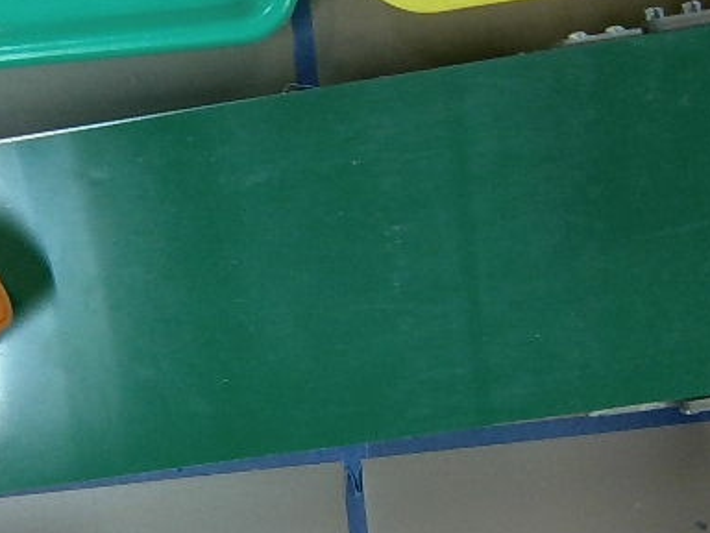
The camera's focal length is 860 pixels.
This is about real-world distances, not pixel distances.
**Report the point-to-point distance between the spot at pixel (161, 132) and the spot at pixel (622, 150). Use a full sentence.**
From the spot at pixel (161, 132) to the spot at pixel (622, 150) it is 7.2 inches.

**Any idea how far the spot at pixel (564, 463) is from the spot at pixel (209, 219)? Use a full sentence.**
The 3D distance between the spot at pixel (564, 463) and the spot at pixel (209, 219) comes to 8.8 inches.

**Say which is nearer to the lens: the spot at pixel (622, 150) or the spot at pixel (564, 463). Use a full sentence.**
Of the two, the spot at pixel (622, 150) and the spot at pixel (564, 463), the one nearest the camera is the spot at pixel (622, 150).

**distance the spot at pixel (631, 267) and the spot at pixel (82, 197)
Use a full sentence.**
The vector from the spot at pixel (631, 267) to the spot at pixel (82, 197) has a length of 8.9 inches.

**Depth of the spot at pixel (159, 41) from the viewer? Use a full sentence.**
The spot at pixel (159, 41) lies at roughly 14.9 inches from the camera.

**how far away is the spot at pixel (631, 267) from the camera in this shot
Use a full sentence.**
The distance from the camera to the spot at pixel (631, 267) is 14.1 inches.

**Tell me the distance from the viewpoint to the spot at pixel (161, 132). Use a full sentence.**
The z-distance from the camera to the spot at pixel (161, 132) is 13.5 inches.

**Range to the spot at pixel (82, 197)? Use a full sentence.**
The photo places the spot at pixel (82, 197) at a depth of 13.6 inches.

